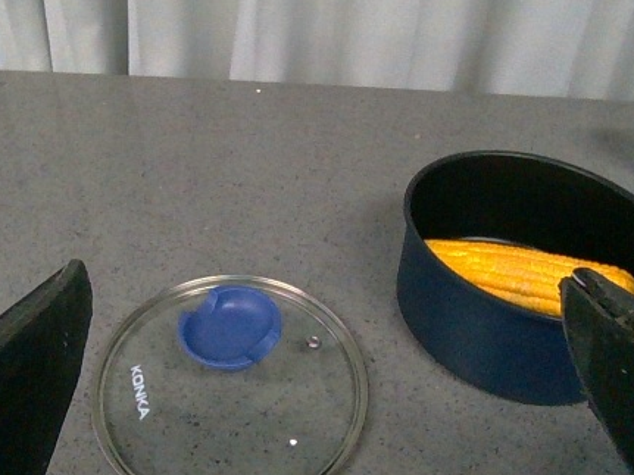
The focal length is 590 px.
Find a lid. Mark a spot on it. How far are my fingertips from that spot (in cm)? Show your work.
Where the fingertips would meet: pixel (317, 285), depth: about 10.2 cm
Lid: pixel (231, 388), depth: about 35.5 cm
Ahead = object depth - fingertip depth = 35.5 - 10.2 = 25.3 cm
Right of the fingertips: about -3.0 cm
Down from the fingertips: about 11.6 cm
Straight-line distance = sqrt(ahead^2 + right^2 + down^2) = sqrt(25.3^2 + (-3.0)^2 + 11.6^2) = 28.0 cm
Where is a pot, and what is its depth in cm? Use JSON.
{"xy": [489, 328], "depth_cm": 32.7}
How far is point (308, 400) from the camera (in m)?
0.349
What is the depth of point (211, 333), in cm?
33.8
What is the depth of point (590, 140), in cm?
62.9
